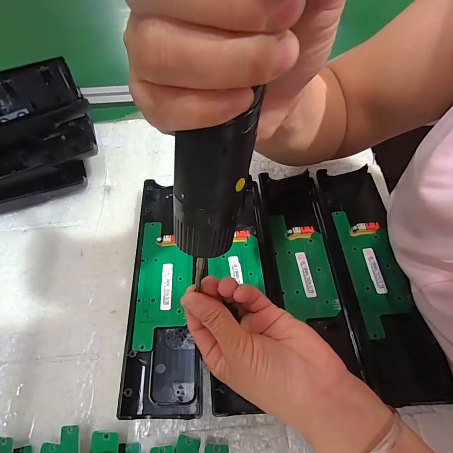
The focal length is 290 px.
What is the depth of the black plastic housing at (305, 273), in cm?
29.8
